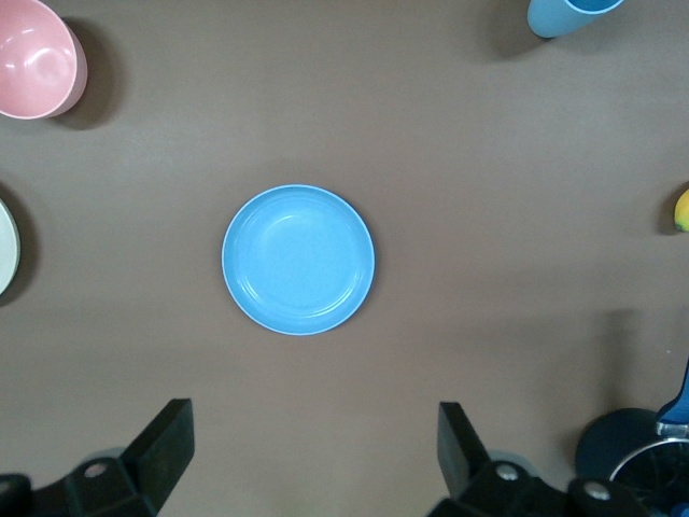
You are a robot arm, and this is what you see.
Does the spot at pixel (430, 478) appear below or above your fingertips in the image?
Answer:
In the image, the spot at pixel (430, 478) is below the fingertips.
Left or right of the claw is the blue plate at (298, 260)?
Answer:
Left!
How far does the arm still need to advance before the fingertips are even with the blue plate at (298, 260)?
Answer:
Around 40cm to go.
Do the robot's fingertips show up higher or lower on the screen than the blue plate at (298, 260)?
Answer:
The robot's fingertips are lower in the photo.
